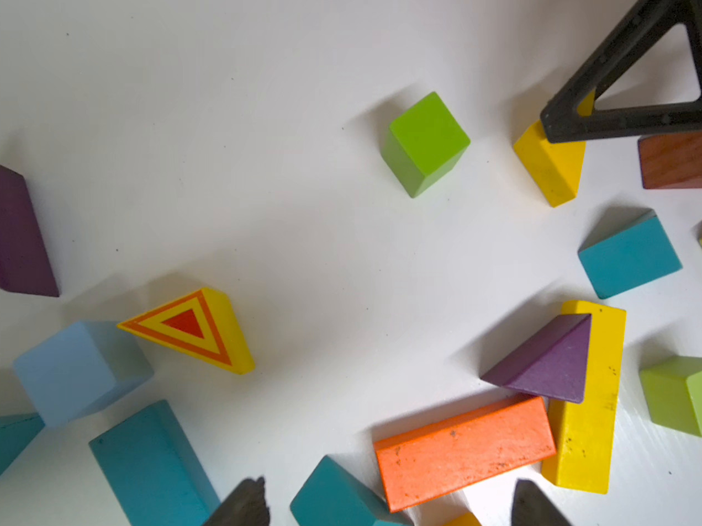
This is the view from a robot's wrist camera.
Say the move that gets the fingers lined up with the yellow wooden wedge.
86 mm right and 52 mm up, roughly.
Say the move that gets the fingers lined up with the small teal wooden block.
19 mm left and 72 mm down, roughly.
Say the move that gets the fingers lined up with the green wooden cube.
17 mm right and 67 mm up, roughly.
Tell me the gap between the fingertips and the orange wooden bar.
It's 96 mm.
Robot self-check: advance 60 mm in gripper direction; still short of the yellow wooden wedge? Yes or no?
Yes
